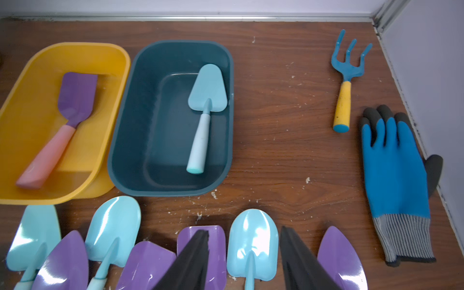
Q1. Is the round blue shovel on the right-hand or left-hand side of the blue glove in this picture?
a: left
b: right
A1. a: left

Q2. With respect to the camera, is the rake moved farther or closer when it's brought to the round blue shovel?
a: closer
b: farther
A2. a: closer

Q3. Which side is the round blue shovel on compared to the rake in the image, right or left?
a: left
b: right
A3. a: left

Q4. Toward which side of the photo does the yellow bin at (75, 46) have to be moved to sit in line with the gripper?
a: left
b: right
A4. b: right

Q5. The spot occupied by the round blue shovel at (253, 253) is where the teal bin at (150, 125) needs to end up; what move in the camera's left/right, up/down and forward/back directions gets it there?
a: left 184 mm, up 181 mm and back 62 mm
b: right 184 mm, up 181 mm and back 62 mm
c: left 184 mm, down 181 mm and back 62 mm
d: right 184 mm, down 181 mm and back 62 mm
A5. d: right 184 mm, down 181 mm and back 62 mm

